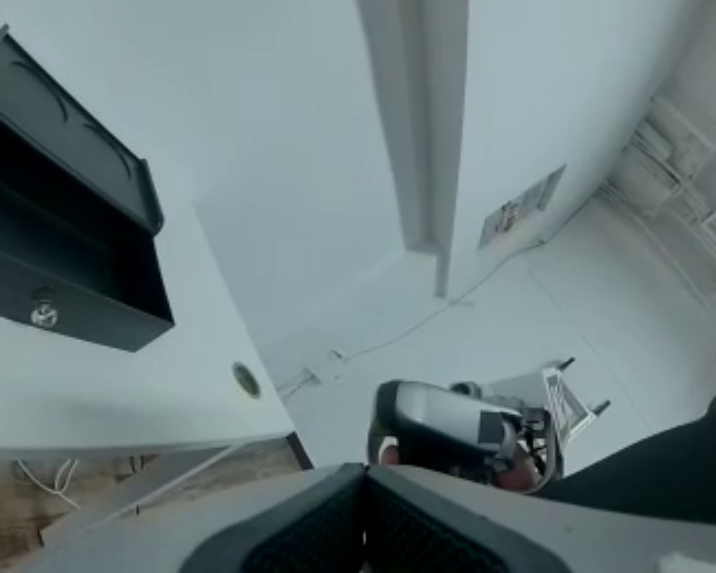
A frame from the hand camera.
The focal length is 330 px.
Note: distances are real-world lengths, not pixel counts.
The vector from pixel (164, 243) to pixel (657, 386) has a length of 2.61 metres.
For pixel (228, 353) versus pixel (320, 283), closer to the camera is pixel (228, 353).
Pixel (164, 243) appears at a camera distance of 0.50 metres.
